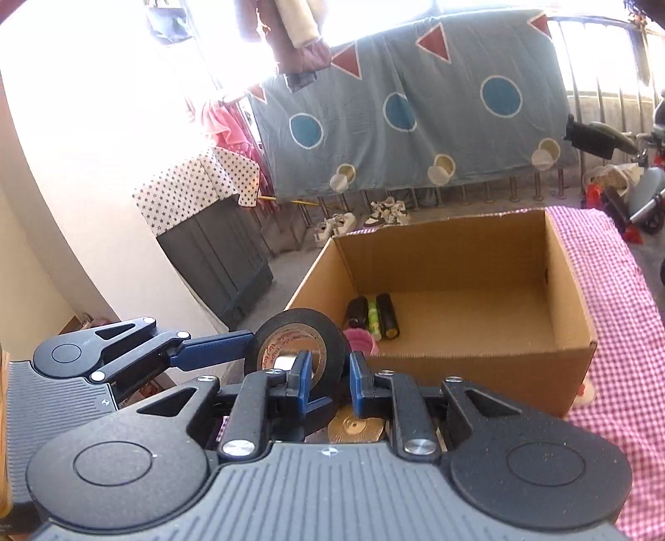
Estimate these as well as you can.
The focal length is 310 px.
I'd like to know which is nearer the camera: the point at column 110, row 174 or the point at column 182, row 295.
The point at column 110, row 174
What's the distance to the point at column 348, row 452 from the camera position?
Approx. 0.057 m
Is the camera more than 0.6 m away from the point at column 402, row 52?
Yes
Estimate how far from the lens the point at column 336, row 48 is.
Approx. 1.192 m
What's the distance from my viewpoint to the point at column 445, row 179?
Approx. 1.447 m
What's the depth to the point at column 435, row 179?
Approx. 1.468 m
